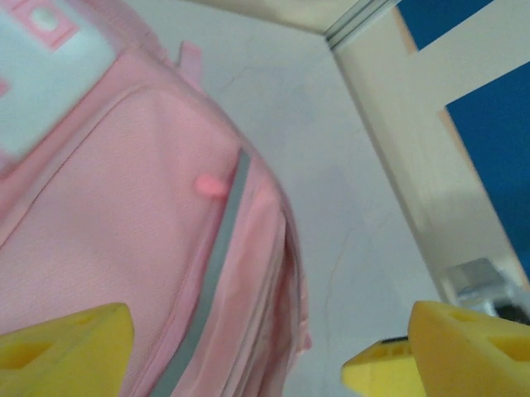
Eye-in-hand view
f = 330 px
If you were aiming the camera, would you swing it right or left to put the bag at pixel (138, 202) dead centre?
left

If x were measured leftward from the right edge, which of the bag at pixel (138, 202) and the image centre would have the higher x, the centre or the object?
the object

